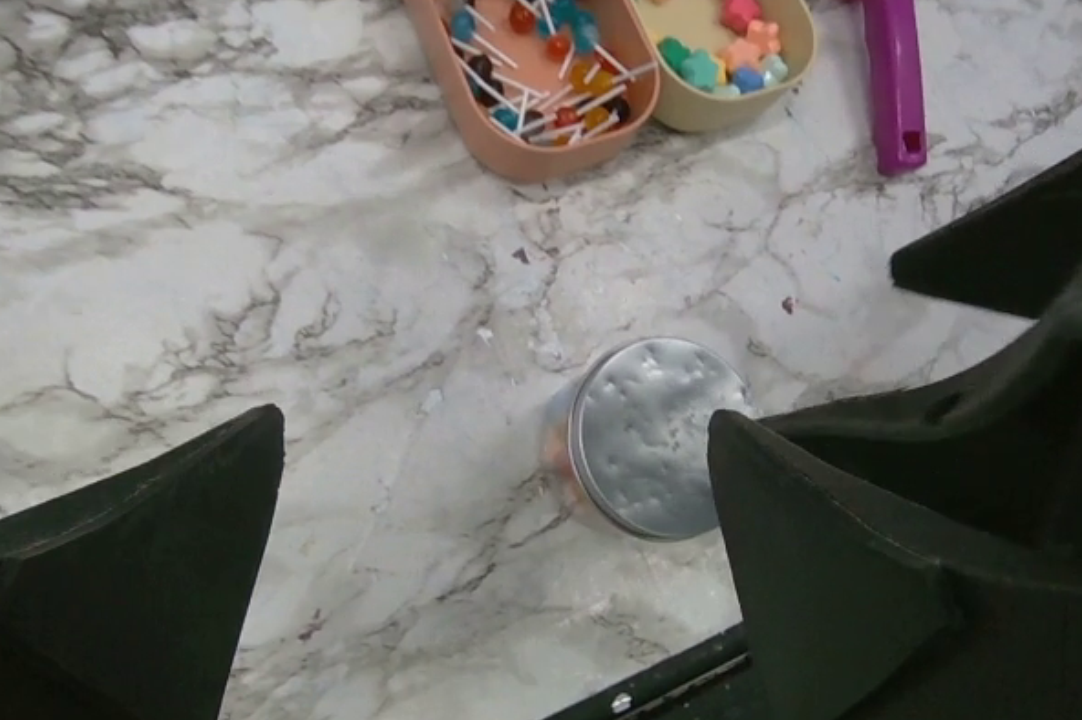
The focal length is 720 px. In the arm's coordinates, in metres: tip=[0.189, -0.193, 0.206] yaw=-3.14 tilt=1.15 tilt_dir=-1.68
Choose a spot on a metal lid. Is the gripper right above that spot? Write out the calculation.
Metal lid: pixel (649, 399)
Where the gripper would land: (414, 485)
Gap right in the image ≈ 0.089 m
Gap up in the image ≈ 0.032 m
Image right, in the arm's axes = (cos(yaw), sin(yaw)) = (cos(-3.14), sin(-3.14)) = (-1.000, -0.002)
Image up, in the arm's axes = (-sin(yaw), cos(yaw)) = (0.002, -1.000)
Move = gap right × image right + gap up × image up = 0.089 × (-1.000, -0.002) + 0.032 × (0.002, -1.000) = (-0.089, -0.032) m
New position = tip + move = (0.189, -0.193) + (-0.089, -0.032) = (0.100, -0.225) m
Distance to move = √((-0.089)² + (-0.032)²) = 0.095 m
Lined up (within 0.02 m)? 0.095 ≥ 0.02, so no
